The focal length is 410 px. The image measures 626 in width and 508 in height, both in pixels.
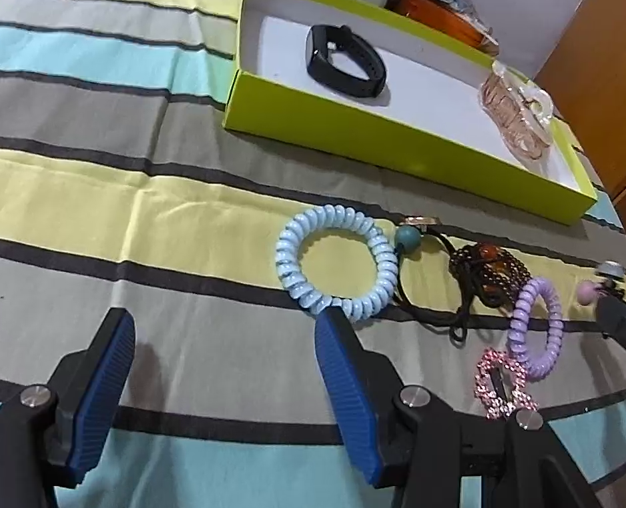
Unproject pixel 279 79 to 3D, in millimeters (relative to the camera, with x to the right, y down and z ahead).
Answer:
(-17, -104, 228)

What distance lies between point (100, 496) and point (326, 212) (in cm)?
14.2

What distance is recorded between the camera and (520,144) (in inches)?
11.23

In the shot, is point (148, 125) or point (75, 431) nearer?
point (75, 431)

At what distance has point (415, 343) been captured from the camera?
17.2 cm

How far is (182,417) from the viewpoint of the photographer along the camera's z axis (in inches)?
4.78

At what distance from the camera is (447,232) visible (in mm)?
217

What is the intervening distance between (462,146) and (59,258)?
198 mm

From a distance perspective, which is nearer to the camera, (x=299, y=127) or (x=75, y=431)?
(x=75, y=431)

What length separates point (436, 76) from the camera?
31.8 cm

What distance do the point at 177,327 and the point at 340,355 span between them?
0.203ft

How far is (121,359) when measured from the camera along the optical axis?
0.101m

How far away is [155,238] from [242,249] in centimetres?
3.5

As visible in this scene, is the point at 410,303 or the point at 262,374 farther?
the point at 410,303

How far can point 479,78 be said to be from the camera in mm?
335

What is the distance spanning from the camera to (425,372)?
16.7 centimetres

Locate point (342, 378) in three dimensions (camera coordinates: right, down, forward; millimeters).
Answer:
(8, 32, 102)

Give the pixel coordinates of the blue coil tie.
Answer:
(336, 261)
